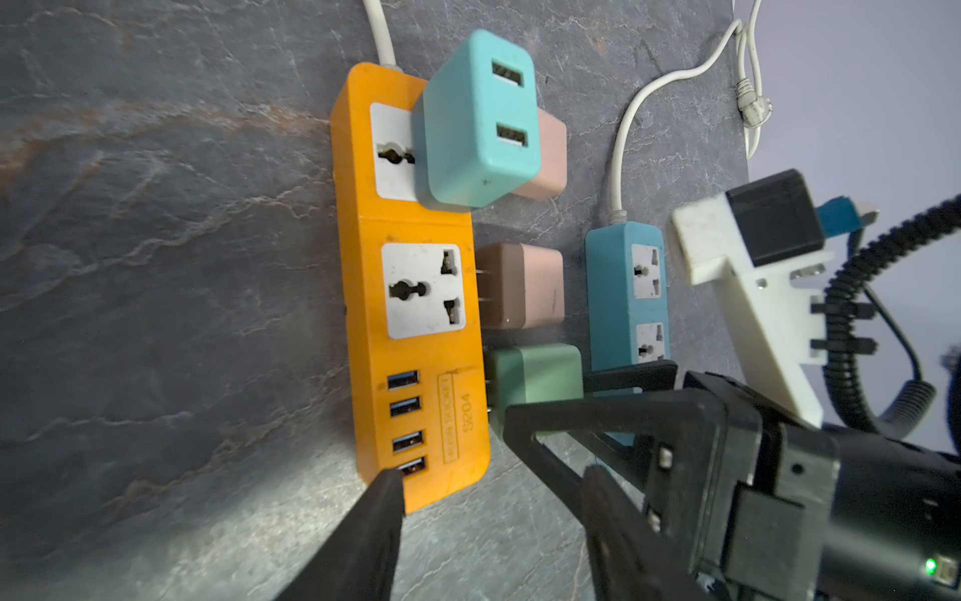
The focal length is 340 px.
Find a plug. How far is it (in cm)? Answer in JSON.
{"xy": [482, 128], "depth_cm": 9.7}
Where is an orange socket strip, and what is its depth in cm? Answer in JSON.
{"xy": [415, 351], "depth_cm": 13.1}
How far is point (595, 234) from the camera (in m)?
0.234
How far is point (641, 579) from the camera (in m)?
0.058
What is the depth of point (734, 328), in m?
0.137
